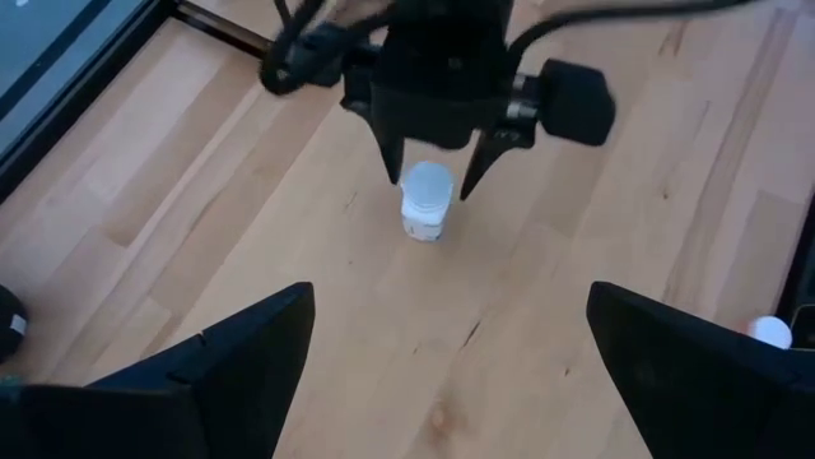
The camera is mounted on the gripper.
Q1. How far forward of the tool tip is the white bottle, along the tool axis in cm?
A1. 21.6 centimetres

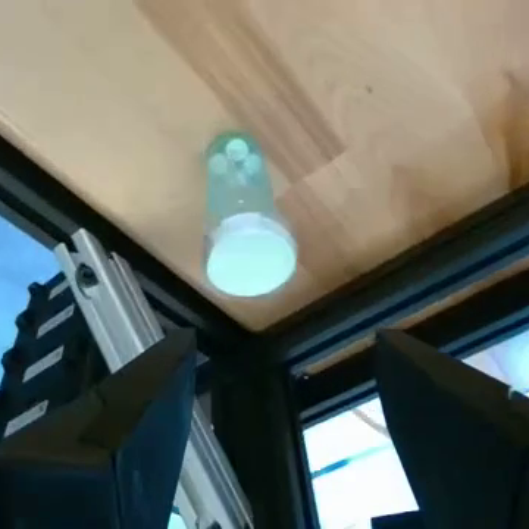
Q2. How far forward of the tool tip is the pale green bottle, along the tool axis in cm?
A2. 2.7 centimetres

